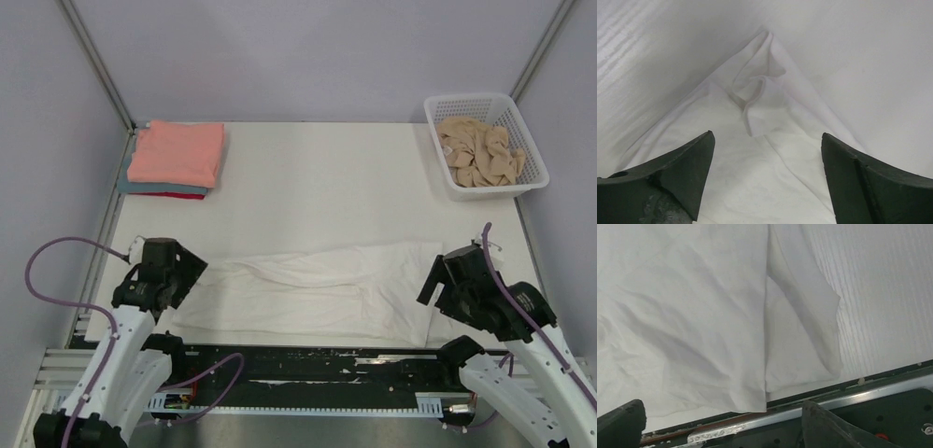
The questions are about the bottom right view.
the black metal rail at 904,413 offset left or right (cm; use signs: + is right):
16.6
